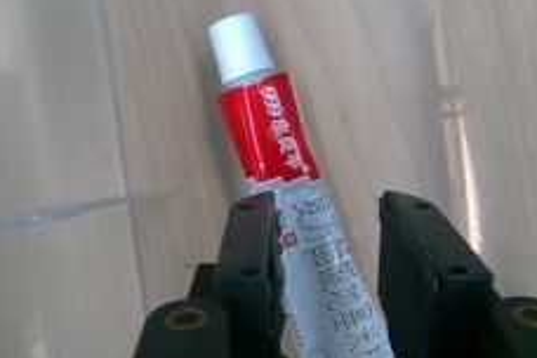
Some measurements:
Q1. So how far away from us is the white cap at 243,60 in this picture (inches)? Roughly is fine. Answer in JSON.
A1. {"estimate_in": 5}

